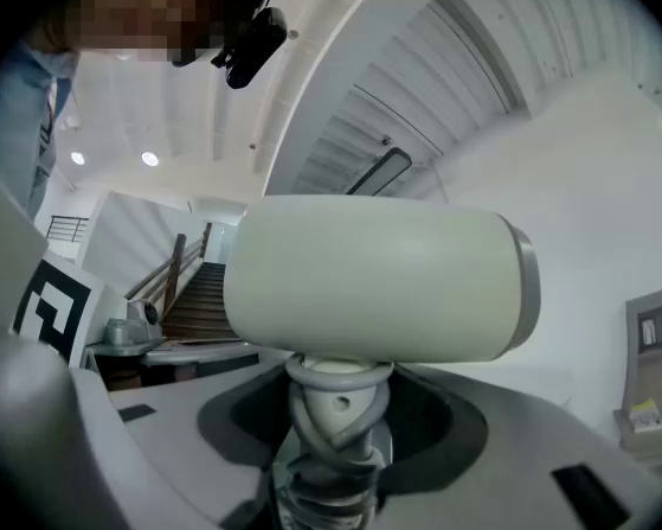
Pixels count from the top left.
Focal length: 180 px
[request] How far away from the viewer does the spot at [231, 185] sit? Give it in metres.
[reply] 5.620 m
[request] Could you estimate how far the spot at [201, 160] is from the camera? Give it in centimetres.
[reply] 505.0 cm
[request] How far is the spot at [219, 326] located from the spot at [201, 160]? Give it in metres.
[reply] 5.824 m
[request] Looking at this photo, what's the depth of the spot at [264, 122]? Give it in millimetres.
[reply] 3819 mm
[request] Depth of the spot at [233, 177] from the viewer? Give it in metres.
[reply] 5.603 m
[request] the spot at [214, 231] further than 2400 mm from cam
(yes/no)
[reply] Yes
